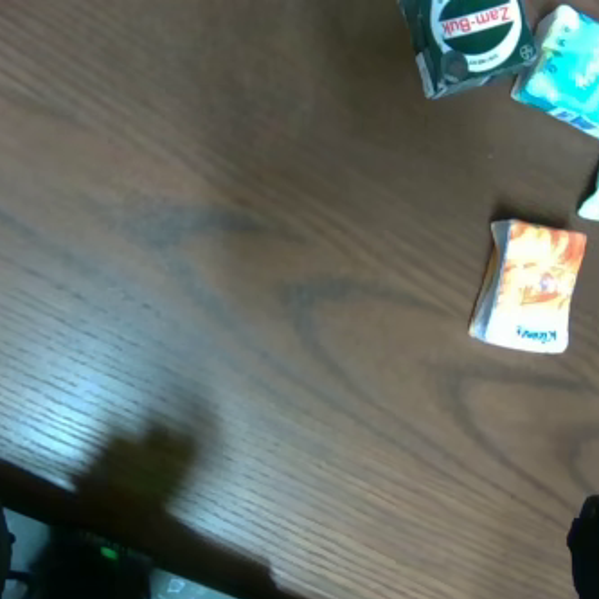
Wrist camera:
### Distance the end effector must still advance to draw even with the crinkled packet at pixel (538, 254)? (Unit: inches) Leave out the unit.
9.7

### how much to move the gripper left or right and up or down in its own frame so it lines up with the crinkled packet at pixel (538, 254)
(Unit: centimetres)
right 14.5; down 3.8

